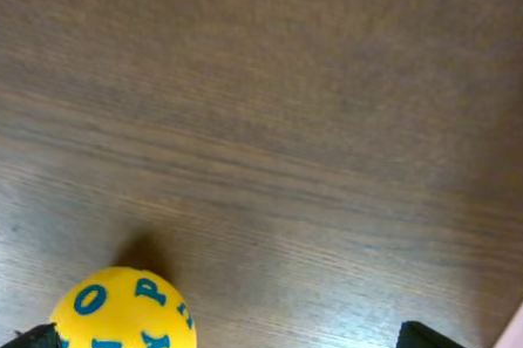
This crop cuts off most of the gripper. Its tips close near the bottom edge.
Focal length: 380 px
[request] Forward distance along the gripper's pointing direction, fingertips to the ball? (in centimeters) Round it.
[reply] 4 cm
[request] In image terms, is the ball left of the end effector?
[reply] yes
